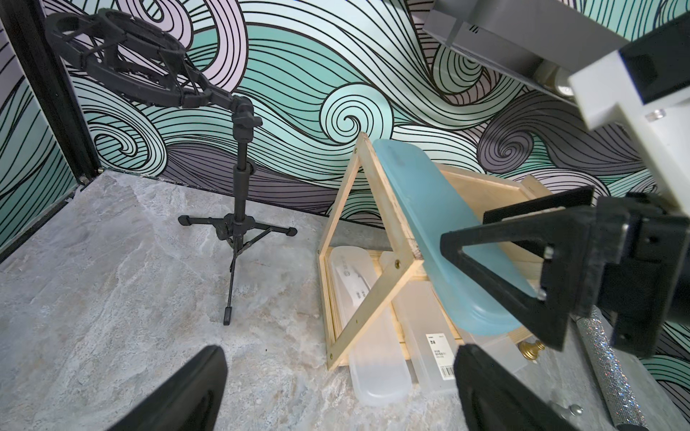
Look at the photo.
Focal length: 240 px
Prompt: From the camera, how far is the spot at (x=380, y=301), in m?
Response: 0.214

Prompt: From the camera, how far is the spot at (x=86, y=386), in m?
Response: 0.242

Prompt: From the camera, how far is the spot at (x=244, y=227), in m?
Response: 0.343

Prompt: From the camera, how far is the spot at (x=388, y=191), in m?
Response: 0.220

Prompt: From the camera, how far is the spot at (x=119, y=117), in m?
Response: 0.401

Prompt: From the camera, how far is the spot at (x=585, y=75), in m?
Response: 0.146

